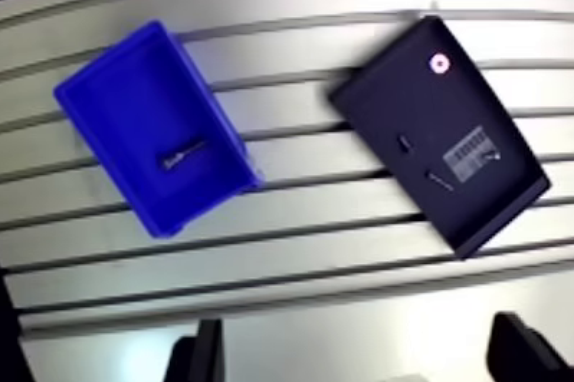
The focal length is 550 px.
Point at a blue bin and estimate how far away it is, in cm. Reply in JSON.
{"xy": [138, 102], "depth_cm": 47.8}
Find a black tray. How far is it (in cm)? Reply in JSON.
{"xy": [427, 117], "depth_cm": 48.9}
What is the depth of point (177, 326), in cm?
56.8
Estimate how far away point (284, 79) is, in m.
0.484
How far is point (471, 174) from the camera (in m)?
0.513
